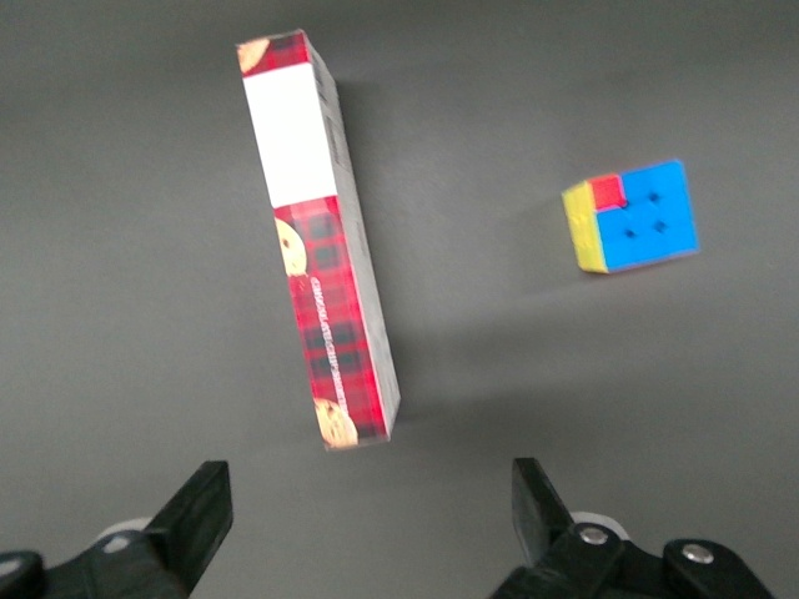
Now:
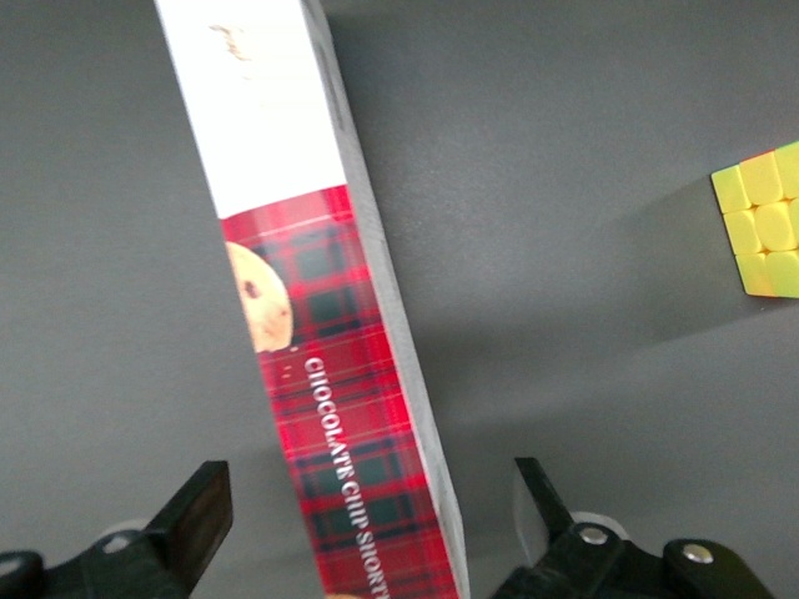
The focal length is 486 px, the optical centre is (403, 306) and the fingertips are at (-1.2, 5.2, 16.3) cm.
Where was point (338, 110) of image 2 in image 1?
[336, 151]
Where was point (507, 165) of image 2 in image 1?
[440, 180]
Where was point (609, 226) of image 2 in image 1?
[500, 222]
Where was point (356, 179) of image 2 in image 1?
[344, 189]
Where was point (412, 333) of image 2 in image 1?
[375, 276]
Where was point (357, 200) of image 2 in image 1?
[344, 201]
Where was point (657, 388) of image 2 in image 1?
[526, 324]
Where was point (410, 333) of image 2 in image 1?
[373, 276]
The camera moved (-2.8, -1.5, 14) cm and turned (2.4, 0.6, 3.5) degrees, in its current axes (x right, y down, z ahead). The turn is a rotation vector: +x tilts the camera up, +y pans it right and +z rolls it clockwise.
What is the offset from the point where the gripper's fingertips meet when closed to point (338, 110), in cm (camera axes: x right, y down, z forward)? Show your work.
Match in image 1: (336, 151)
Lens distortion: small
Without the rotation = (336, 151) rotated by (-2.4, -0.6, -3.5) degrees = (323, 177)
Shift in y = 177 - 110 = 67 px
Pixels from centre = 177 - 306 = -129 px
Depth = (focal length × move down - pixels from centre × move ahead) / shift = (486 × (-1.5) - (-129) × 14) / 67 = (-729 - (-1806)) / 67 = 1077 / 67 = 16.1 cm
Right of the camera = (x - centre x) × depth / focal length = (338 - 403) × 16.1 / 486 = -2.2 cm
Down from the camera = (y - centre y) × depth / focal length = (110 - 306) × 16.1 / 486 = -6.5 cm
Offset = (right, down, depth) - fingertips = (-2.2, -6.5, 16.1) - (-1.2, 5.2, 16.3) = (-1.0, -11.7, -0.2) cm
Between the fingers? no
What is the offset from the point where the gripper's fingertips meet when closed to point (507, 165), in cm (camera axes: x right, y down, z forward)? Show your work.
Match in image 1: (440, 180)
Lens distortion: small
Without the rotation = (440, 180) rotated by (-2.4, -0.6, -3.5) degrees = (427, 200)
Shift in x = 427 - 507 = -80 px
Pixels from centre = 427 - 403 = 24 px
Depth = (focal length × move right - pixels from centre × move ahead) / shift = (486 × (-2.8) - 24 × 14) / (-80) = (-1360.8 - 336) / (-80) = -1696.8 / (-80) = 21.2 cm
Right of the camera = (x - centre x) × depth / focal length = (507 - 403) × 21.2 / 486 = 4.5 cm
Down from the camera = (y - centre y) × depth / focal length = (165 - 306) × 21.2 / 486 = -6.2 cm
Offset = (right, down, depth) - fingertips = (4.5, -6.2, 21.2) - (-1.2, 5.2, 16.3) = (5.7, -11.4, 4.9) cm
Between the fingers? no
